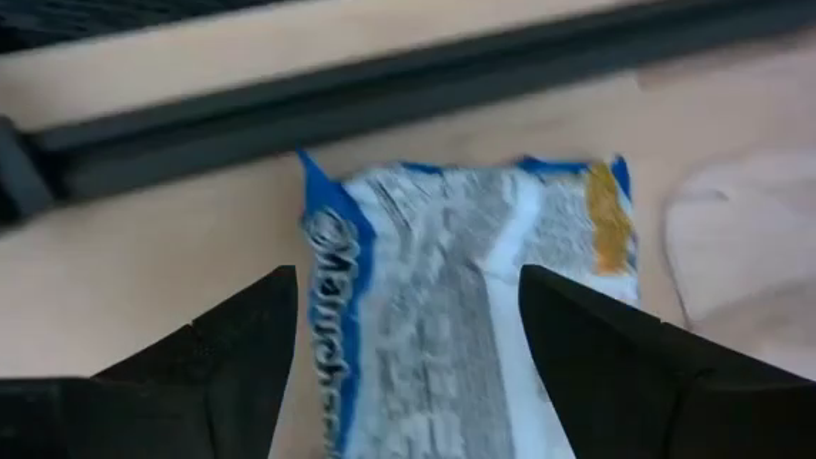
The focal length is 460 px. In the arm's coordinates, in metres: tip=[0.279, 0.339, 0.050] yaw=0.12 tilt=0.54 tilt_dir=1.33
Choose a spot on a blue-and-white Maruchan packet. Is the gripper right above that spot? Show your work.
Blue-and-white Maruchan packet: pixel (470, 301)
Spot straight below the gripper: (391, 285)
Offset right in the image ≈ 0.023 m
Offset up in the image ≈ -0.005 m
Image right, in the arm's axes = (cos(yaw), sin(yaw)) = (cos(0.12), sin(0.12)) = (0.993, 0.120)
Image up, in the arm's axes = (-sin(yaw), cos(yaw)) = (-0.120, 0.993)
Move = offset right · image right + offset up · image up = 0.023 · (0.993, 0.120) + (-0.005) · (-0.120, 0.993) = (0.023, -0.002) m
Goal = tip + move = (0.279, 0.339) + (0.023, -0.002) = (0.302, 0.337) m
Distance to move = √(0.023² + (-0.002)²) = 0.023 m
Lined up (within 0.02 m)? 0.023 ≥ 0.02, so no
